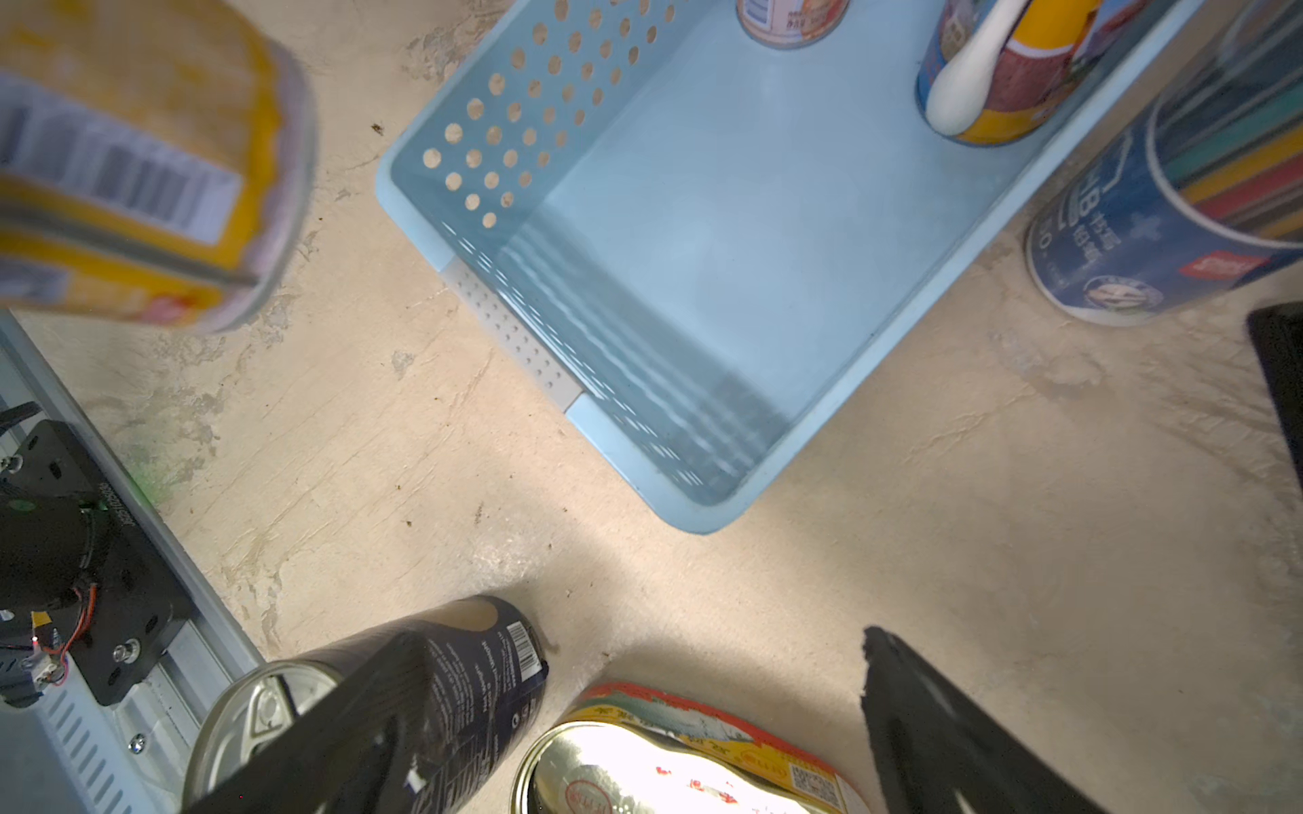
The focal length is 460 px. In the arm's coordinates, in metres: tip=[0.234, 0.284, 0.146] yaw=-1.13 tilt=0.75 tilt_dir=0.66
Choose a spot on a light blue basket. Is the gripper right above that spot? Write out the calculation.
Light blue basket: pixel (744, 218)
Where the gripper would land: (702, 593)
Error right in the picture ≈ 0.029 m
Error up in the picture ≈ 0.183 m
Picture right, in the arm's axes = (cos(yaw), sin(yaw)) = (cos(-1.13), sin(-1.13)) = (0.427, -0.904)
Picture up, in the arm's axes = (-sin(yaw), cos(yaw)) = (0.904, 0.427)
Move = error right × picture right + error up × picture up = 0.029 × (0.427, -0.904) + 0.183 × (0.904, 0.427) = (0.178, 0.052) m
New position = tip + move = (0.234, 0.284) + (0.178, 0.052) = (0.412, 0.336) m
Distance to move = √(0.178² + 0.052²) = 0.185 m
Lined up (within 0.02 m)? 0.185 ≥ 0.02, so no
